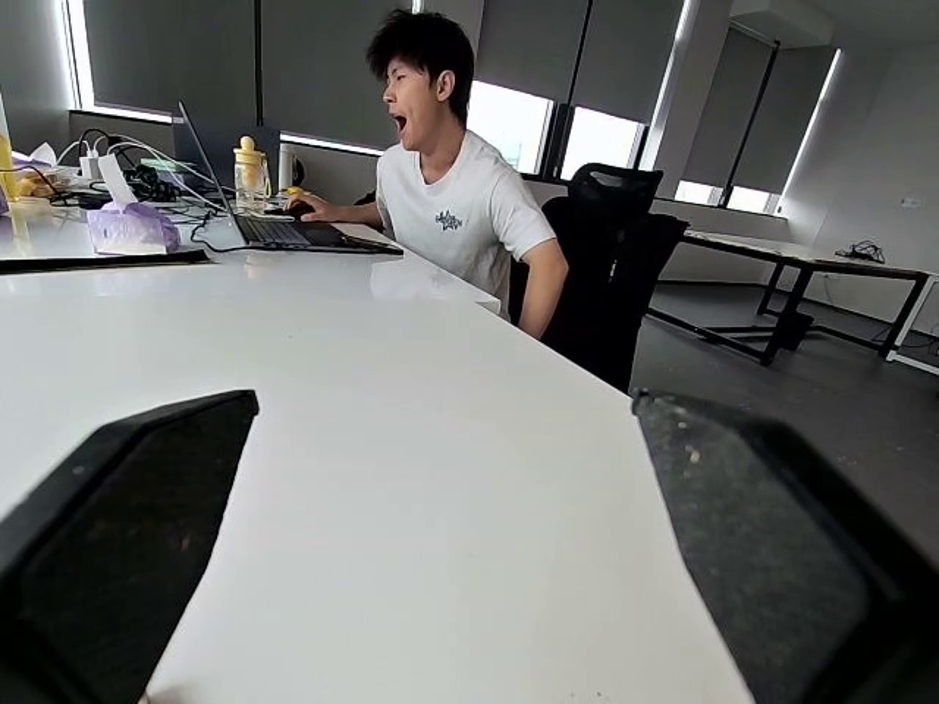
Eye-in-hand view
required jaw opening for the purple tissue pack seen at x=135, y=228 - 0.07 m
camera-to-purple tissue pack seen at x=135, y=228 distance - 0.63 m
